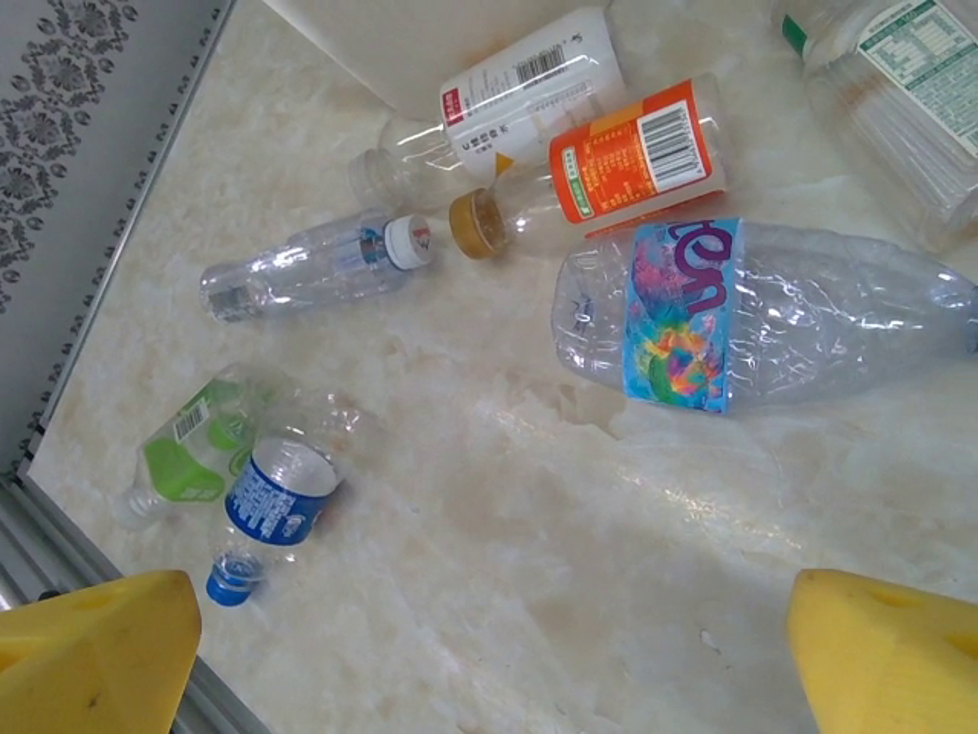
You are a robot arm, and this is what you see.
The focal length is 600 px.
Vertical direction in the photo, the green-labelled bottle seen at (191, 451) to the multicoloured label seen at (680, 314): up.
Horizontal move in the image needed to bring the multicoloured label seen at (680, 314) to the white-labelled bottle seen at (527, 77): left.
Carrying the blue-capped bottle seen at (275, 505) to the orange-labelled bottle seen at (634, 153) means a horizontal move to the right in the frame.
